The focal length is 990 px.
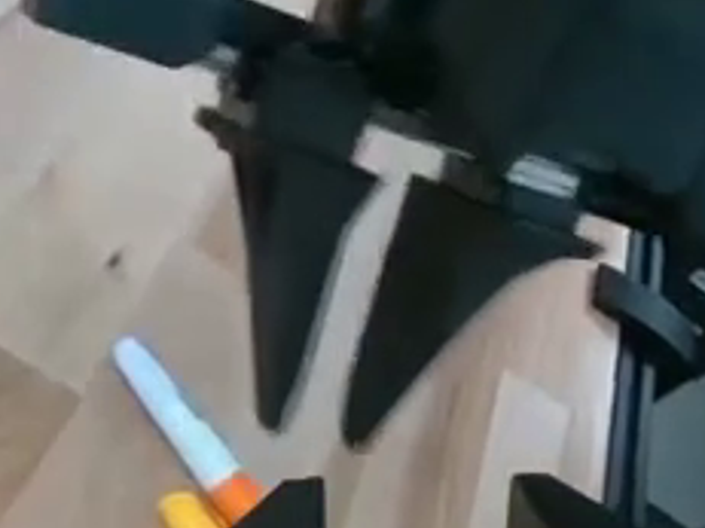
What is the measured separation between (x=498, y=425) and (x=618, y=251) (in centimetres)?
14.9

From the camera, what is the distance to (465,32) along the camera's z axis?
20.1 centimetres

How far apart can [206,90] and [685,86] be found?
0.23 meters

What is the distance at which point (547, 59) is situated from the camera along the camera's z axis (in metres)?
0.18

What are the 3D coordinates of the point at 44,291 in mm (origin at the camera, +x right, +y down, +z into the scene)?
(-90, 8, 288)

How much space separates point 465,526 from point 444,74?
0.17m

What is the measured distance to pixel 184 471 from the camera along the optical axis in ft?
0.92

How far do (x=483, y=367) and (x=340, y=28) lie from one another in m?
0.19

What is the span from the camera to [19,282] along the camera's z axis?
286 mm

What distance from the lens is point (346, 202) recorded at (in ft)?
0.72

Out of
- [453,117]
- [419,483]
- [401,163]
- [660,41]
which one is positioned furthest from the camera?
[401,163]

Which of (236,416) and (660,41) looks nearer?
(660,41)

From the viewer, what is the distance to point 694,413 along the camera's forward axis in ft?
6.43

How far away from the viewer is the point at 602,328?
1.417 ft

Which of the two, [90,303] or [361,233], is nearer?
[90,303]

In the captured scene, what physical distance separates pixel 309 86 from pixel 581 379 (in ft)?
0.77

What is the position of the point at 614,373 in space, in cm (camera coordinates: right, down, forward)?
(11.1, 4.7, 41.7)

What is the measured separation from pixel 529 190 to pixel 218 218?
0.464 ft

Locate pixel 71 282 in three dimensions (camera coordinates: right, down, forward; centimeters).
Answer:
(-8.4, 0.6, 29.6)

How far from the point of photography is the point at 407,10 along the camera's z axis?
20.9cm

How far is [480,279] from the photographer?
238 millimetres

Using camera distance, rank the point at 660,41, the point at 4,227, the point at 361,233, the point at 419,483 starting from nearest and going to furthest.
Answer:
the point at 660,41 → the point at 4,227 → the point at 419,483 → the point at 361,233

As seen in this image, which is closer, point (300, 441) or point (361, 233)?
point (300, 441)
